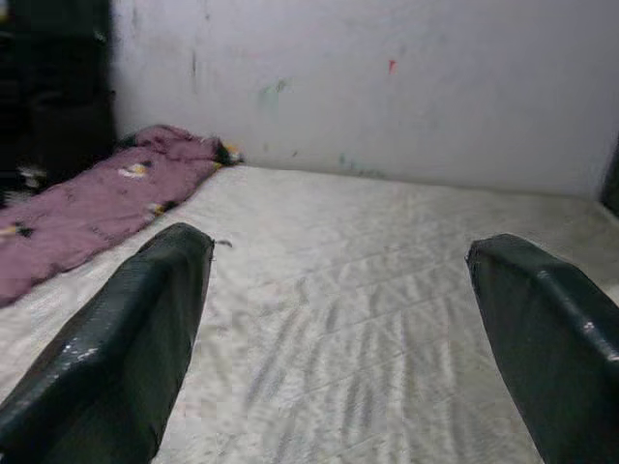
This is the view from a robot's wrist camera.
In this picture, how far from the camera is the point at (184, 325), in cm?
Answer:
8.2 cm
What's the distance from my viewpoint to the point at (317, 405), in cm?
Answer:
53.6 cm
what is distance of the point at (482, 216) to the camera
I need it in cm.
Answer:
109.7 cm
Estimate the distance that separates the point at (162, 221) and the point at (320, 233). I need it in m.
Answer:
0.421 m
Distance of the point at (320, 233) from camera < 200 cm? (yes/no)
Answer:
yes
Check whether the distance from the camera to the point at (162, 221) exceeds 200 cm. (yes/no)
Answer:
no
